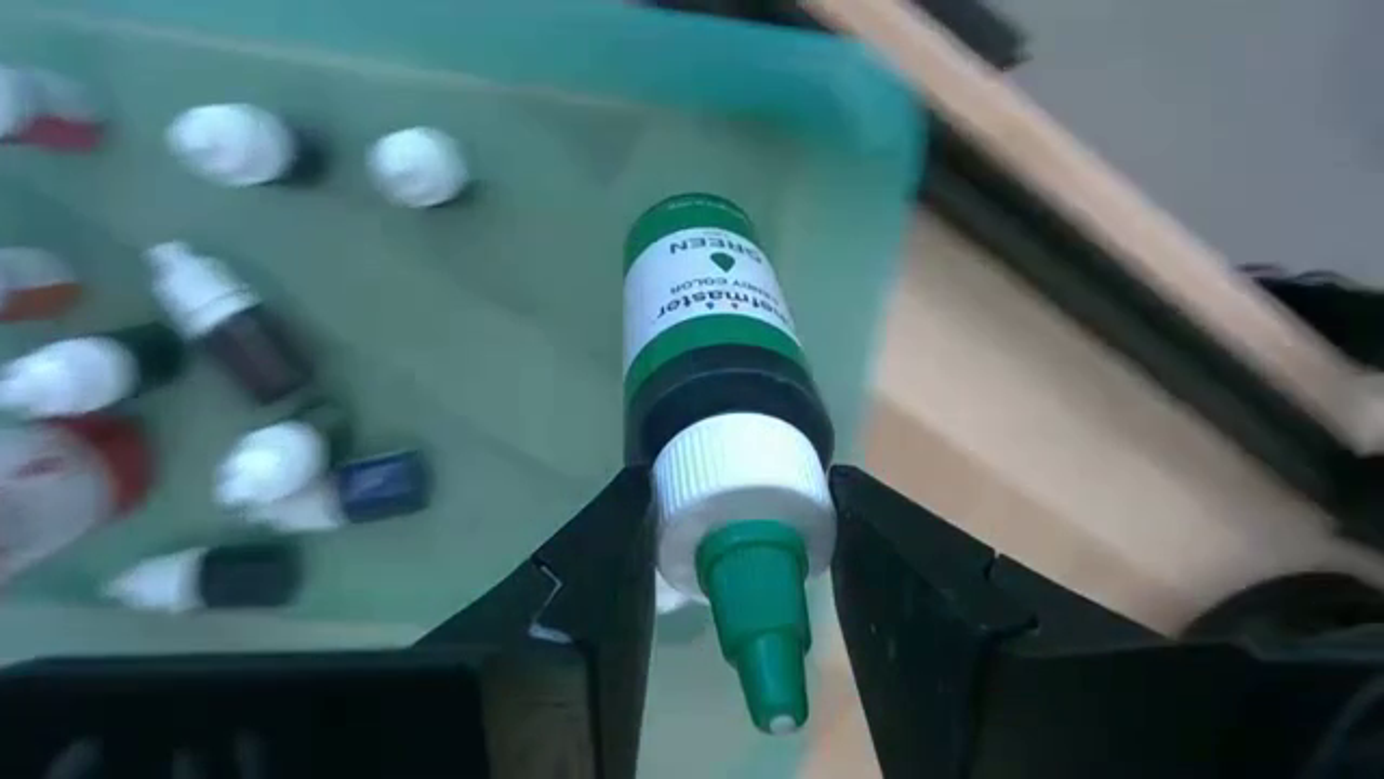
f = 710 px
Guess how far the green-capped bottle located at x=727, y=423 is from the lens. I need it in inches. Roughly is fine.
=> 4 in
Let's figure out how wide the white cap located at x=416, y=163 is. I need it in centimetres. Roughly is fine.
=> 2 cm
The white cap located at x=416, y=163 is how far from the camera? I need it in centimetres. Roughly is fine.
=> 16 cm
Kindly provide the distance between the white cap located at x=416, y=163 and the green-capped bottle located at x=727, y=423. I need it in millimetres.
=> 103 mm
